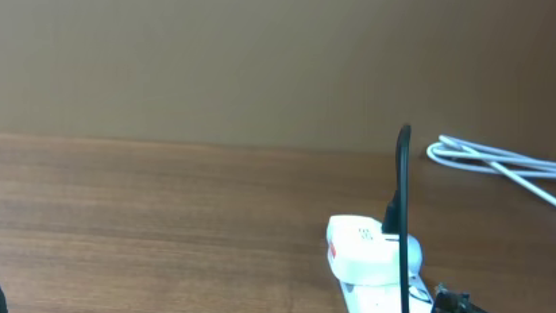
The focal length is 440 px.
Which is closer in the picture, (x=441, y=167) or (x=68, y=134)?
(x=68, y=134)

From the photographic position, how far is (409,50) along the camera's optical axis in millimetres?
624

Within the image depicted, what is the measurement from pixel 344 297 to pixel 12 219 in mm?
333

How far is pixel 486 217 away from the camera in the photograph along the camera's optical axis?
545 mm

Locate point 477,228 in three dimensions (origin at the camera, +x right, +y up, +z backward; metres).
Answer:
(0.219, -0.080, -0.522)

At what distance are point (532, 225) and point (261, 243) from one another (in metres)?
0.322

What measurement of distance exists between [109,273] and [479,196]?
0.462 meters

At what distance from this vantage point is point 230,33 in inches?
22.87

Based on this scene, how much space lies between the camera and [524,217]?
557 millimetres

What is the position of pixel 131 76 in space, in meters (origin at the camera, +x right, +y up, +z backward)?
(-0.205, 0.112, -0.588)

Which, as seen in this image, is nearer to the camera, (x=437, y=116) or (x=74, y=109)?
(x=74, y=109)

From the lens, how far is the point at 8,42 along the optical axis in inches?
21.48

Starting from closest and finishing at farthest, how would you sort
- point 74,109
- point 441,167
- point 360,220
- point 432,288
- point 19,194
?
point 360,220, point 432,288, point 19,194, point 74,109, point 441,167

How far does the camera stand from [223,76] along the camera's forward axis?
60.5 centimetres

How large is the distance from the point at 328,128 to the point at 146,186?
0.935 ft

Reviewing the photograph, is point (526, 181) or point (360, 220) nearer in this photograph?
point (360, 220)

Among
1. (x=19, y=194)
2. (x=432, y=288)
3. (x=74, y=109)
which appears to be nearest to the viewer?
(x=432, y=288)

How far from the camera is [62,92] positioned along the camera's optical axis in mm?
585

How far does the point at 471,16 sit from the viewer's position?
61.5 centimetres

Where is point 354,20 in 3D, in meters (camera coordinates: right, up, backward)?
(0.098, 0.180, -0.596)

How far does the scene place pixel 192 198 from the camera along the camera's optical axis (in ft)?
1.636

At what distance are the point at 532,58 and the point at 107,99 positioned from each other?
23.45 inches

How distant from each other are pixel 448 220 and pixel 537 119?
0.279 meters
